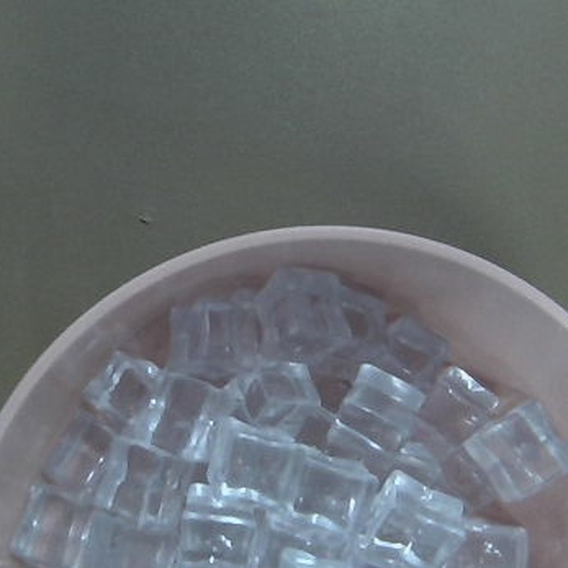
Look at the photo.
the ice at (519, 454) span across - 0.026 meters.
